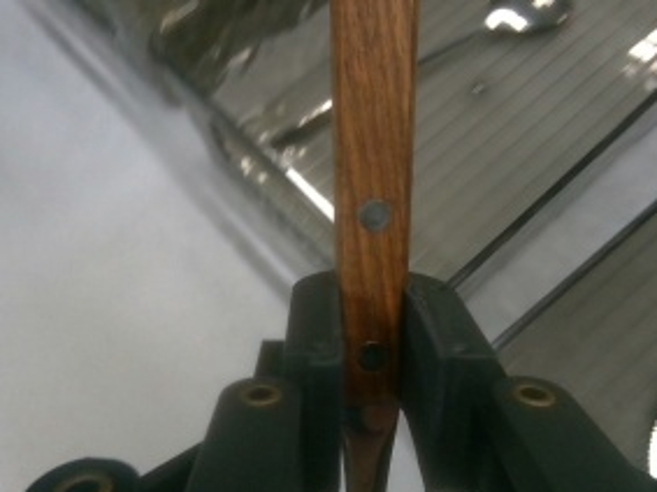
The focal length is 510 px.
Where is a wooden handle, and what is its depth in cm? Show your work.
Pixel: (374, 24)
Opposite edges: (337, 203), (409, 203)
Span in the image = 409 - 337 = 72 px
Real span ≈ 1.1 cm
Depth = focal length · real span / span in the image = 510 · 1.1 / 72 = 7.8 cm
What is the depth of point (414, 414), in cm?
8.0
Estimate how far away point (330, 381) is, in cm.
6.8
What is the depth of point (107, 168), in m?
0.270
